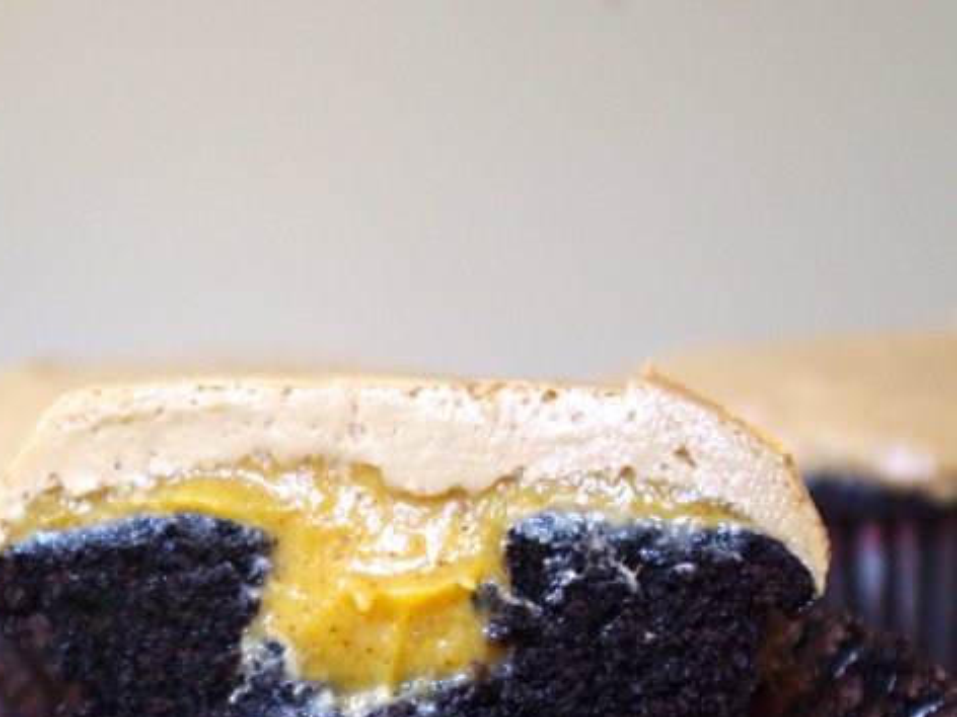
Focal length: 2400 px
**how far away is the dark chocolate cake near x=402, y=580 from the beige frosting near x=406, y=440**
Around 1.1 cm.

